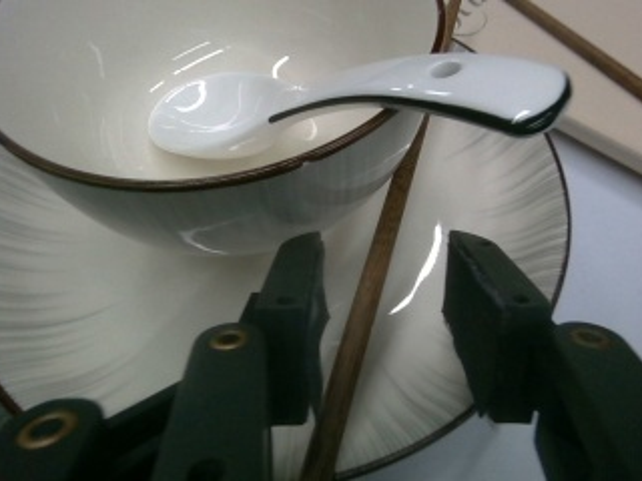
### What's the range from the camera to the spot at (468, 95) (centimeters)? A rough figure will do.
Somewhere near 7 cm.

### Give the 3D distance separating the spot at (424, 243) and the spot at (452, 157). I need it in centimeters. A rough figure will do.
Roughly 4 cm.

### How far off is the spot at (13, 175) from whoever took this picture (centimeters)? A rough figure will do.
It's 15 cm away.

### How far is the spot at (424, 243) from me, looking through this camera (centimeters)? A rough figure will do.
The camera is 15 cm from the spot at (424, 243).

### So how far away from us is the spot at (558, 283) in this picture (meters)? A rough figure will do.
That's 0.11 m.

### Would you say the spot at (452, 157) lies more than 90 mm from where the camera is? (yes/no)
Yes.

